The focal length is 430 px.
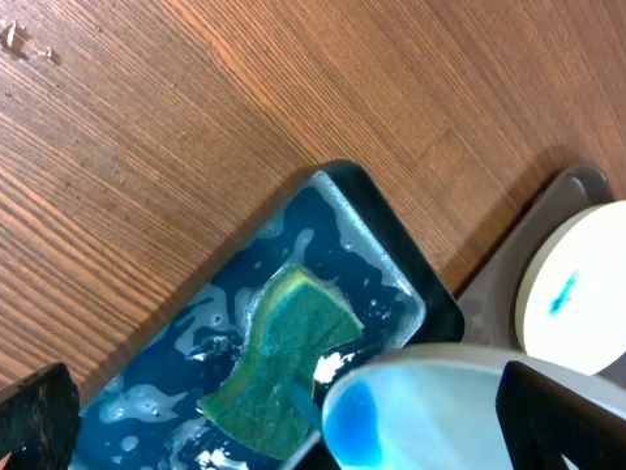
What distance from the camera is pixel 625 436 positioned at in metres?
0.07

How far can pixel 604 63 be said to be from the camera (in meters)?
0.39

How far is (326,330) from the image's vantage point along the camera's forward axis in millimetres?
280

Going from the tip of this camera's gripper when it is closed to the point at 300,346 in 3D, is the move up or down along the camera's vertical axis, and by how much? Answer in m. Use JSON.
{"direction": "down", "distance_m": 0.039}

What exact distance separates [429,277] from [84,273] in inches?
9.52

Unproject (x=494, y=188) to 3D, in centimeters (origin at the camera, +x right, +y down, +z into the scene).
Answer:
(15.2, -3.9, 36.4)

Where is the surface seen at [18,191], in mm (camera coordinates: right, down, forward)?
(-155, -23, 213)

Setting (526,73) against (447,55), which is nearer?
(447,55)

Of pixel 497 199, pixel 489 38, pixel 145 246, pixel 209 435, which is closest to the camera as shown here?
pixel 145 246

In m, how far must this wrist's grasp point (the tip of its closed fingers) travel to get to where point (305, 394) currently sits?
0.20

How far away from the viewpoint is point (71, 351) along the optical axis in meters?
0.24

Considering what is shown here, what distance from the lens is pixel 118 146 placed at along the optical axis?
0.23 meters

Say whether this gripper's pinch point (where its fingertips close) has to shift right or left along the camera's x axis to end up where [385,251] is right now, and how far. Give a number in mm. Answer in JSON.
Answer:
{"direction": "right", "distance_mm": 60}

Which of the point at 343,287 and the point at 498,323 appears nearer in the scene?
the point at 343,287

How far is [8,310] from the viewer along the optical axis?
222 mm

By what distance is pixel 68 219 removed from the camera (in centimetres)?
22.6

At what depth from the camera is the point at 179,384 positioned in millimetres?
271

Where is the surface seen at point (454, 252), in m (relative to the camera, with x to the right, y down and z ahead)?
(0.117, 0.015, 0.359)

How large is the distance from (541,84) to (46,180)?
37.7 cm

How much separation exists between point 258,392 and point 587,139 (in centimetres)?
37.0

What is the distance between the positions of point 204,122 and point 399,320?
0.21 m

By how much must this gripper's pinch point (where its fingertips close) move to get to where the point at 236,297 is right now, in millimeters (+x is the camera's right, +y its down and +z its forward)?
(-44, 7, 182)

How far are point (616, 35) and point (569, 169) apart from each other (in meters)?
0.12

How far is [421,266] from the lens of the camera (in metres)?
0.33

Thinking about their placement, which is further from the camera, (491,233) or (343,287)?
(491,233)

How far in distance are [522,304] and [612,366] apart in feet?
0.67

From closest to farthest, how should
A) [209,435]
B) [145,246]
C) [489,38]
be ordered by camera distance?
[145,246] < [209,435] < [489,38]
